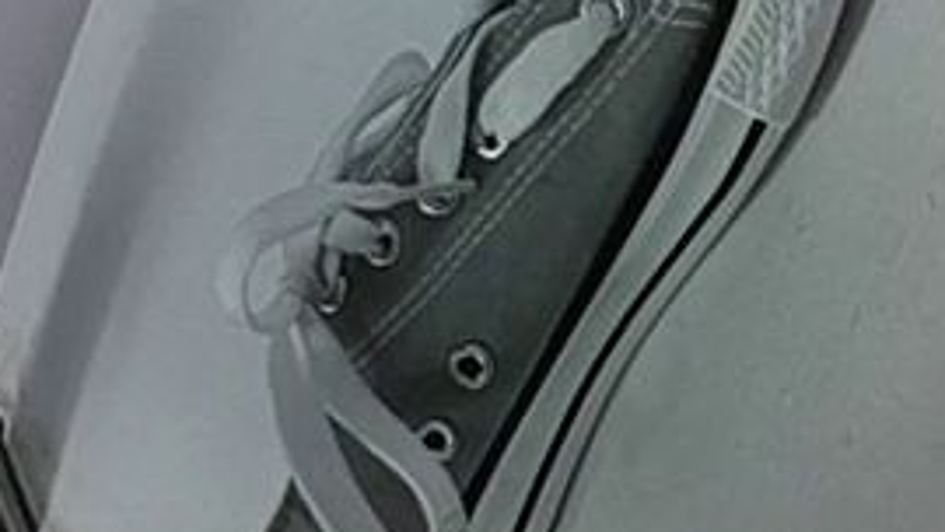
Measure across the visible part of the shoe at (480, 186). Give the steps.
Physical size ≈ 7.8 cm
Edge pixels: (350, 113), (671, 293)
Size in pixels = √((671 − 350)² + (293 − 113)²) = 368 px
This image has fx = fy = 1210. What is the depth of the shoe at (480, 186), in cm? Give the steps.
Depth = focal length × physical size ÷ size in pixels = 1210 × 7.8 ÷ 368 = 25.6 cm
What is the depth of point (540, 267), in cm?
23.3
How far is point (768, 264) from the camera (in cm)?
24.1
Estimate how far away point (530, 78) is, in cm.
22.5
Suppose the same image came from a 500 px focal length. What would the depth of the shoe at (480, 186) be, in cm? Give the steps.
Depth = focal length × physical size ÷ size in pixels = 500 × 7.8 ÷ 368 = 10.6 cm
